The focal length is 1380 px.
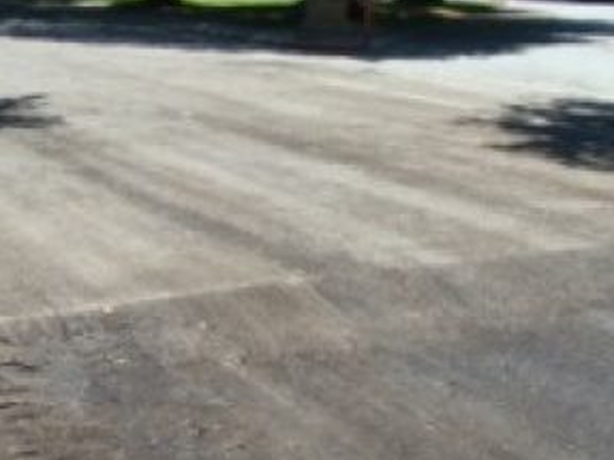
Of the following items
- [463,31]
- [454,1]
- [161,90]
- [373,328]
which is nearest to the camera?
[373,328]

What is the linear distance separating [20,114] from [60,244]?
6464 mm

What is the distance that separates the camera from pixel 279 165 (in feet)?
34.8

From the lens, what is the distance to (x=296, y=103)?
15267mm

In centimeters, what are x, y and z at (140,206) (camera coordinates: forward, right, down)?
(888, -108, -15)

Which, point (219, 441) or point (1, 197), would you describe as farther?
point (1, 197)

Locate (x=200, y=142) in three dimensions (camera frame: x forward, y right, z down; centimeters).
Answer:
(1194, -93, -76)

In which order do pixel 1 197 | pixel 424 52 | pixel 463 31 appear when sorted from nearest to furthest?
pixel 1 197
pixel 424 52
pixel 463 31

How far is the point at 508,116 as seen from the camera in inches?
595

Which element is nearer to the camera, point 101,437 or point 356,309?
point 101,437

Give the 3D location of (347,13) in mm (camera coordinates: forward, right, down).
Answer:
(30819, 913, -4843)

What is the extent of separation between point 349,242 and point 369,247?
5.9 inches

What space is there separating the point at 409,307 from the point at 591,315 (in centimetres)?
84

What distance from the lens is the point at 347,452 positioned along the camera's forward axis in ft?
15.4

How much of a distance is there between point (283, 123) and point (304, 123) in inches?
8.3

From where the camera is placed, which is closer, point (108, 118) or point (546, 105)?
point (108, 118)

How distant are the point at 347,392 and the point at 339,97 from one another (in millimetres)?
11070

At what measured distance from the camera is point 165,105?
1473cm

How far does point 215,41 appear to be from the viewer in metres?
27.3

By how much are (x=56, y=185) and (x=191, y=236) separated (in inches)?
80.8

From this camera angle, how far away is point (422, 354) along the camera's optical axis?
19.1 ft

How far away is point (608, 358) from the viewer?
5824mm

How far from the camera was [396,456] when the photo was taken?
15.3ft
